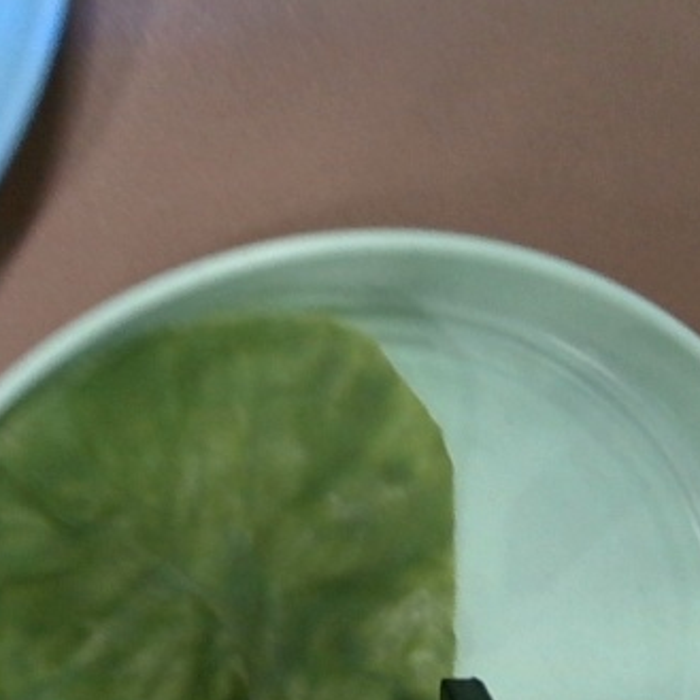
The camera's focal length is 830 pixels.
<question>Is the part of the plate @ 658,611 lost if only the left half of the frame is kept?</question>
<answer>yes</answer>
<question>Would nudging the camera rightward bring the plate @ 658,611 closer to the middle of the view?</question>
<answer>yes</answer>
